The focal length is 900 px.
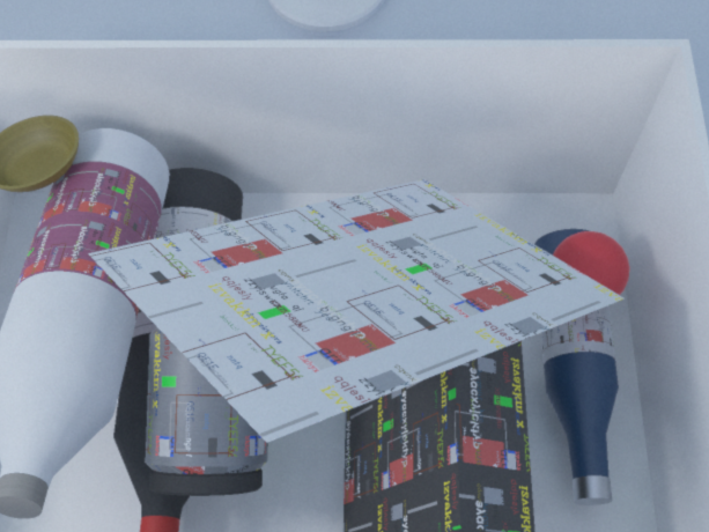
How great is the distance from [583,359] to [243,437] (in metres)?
0.290

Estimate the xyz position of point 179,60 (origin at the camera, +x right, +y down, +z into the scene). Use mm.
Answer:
(-136, -160, 700)

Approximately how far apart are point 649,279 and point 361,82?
292 mm

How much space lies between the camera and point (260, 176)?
2.796ft

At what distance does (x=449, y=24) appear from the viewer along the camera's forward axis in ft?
3.186

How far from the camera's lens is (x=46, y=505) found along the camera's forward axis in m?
0.752

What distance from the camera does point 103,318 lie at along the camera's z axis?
24.32 inches

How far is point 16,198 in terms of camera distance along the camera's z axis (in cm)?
88.4

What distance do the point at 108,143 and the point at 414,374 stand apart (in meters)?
0.347

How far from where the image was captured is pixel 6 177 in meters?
0.707

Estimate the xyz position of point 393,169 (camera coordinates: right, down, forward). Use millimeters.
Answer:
(37, -90, 837)

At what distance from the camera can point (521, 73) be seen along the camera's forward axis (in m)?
0.707

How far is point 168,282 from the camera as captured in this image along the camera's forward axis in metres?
0.564

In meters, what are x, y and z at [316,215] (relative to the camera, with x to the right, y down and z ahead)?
(-0.029, -0.038, 0.672)

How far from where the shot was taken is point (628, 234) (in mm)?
816
